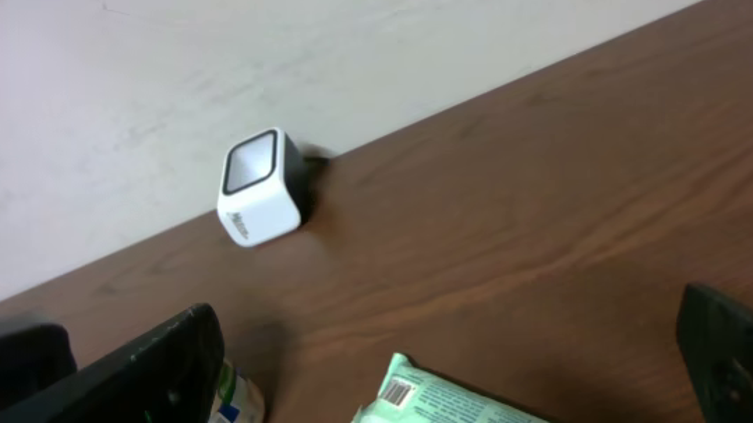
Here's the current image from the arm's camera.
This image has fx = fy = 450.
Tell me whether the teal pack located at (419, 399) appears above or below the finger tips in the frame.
Below.
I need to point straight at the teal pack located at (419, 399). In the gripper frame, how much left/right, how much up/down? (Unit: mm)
11mm left, 148mm down.
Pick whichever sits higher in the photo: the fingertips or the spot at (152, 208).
The spot at (152, 208).
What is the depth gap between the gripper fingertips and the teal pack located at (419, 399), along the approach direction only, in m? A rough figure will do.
0.10m.
